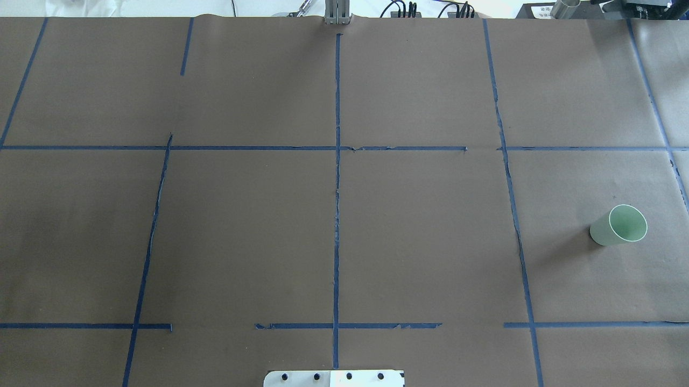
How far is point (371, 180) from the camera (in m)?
0.871
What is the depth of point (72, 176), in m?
0.862
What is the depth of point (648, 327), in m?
0.763
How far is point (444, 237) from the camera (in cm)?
82.3
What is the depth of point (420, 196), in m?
0.858
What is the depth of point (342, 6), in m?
0.977
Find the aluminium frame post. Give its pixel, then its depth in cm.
(337, 12), 99.0 cm
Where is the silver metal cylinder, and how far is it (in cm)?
(561, 9), 107.7 cm
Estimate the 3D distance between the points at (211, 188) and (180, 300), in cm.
25.0
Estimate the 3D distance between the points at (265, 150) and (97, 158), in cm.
39.5
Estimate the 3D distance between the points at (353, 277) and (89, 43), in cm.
93.3
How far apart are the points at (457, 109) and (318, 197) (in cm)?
41.4
